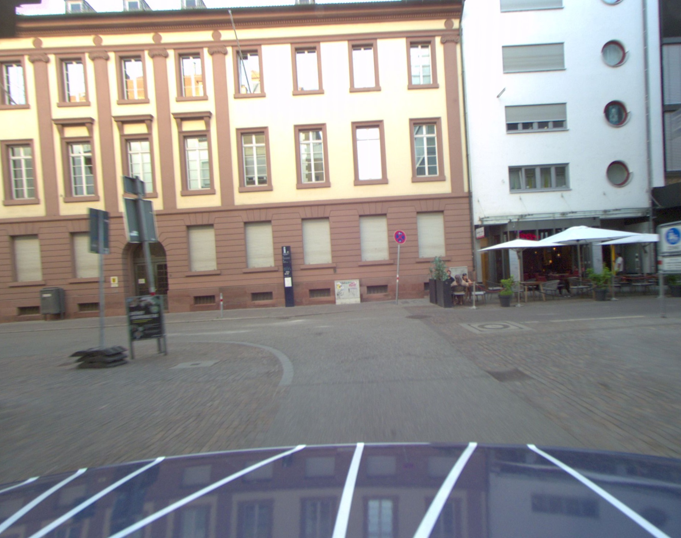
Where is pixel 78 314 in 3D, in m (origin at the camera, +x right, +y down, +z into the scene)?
(-12.19, 2.14, 16.26)

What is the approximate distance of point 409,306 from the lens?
536 inches

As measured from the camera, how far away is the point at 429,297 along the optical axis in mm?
15421

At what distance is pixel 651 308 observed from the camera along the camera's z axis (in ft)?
32.3

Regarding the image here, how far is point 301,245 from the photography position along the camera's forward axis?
51.7 ft

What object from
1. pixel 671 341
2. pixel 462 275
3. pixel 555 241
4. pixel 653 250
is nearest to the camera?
pixel 671 341

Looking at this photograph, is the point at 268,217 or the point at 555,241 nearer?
the point at 555,241

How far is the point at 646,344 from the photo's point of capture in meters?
5.78

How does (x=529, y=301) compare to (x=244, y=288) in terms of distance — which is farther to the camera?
(x=244, y=288)

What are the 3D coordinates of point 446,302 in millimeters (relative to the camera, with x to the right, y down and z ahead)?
(3848, 1245, 11887)

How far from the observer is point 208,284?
15.9 meters

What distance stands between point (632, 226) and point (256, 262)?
18965mm

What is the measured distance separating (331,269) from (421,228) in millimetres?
4694

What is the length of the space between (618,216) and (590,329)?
11.5 m

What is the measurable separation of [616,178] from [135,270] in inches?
936

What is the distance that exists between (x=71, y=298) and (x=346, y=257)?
42.5 feet

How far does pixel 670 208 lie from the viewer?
14.2 metres

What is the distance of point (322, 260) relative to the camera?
15.9 m

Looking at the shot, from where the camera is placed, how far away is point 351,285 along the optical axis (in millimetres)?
15268

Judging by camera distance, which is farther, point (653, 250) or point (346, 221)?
point (346, 221)

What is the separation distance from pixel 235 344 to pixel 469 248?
11464 mm

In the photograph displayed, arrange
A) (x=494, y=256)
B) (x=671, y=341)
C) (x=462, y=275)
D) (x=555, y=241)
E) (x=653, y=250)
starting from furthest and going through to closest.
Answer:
(x=494, y=256) → (x=462, y=275) → (x=555, y=241) → (x=653, y=250) → (x=671, y=341)

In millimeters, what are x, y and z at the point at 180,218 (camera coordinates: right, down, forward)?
(-7403, -2316, 15995)
